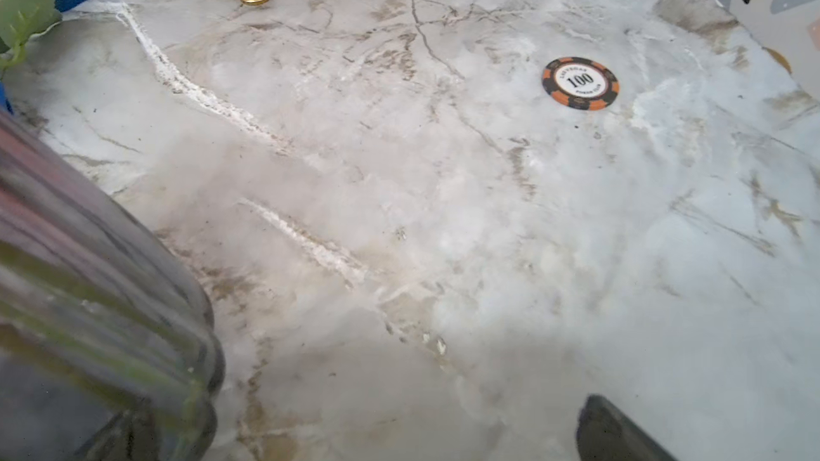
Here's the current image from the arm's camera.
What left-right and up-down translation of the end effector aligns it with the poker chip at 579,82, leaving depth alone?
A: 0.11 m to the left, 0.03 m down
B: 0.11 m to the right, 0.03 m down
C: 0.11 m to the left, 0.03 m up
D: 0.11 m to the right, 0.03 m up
D
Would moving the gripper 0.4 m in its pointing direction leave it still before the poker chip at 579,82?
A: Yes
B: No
B
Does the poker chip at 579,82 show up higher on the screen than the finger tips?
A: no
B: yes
B
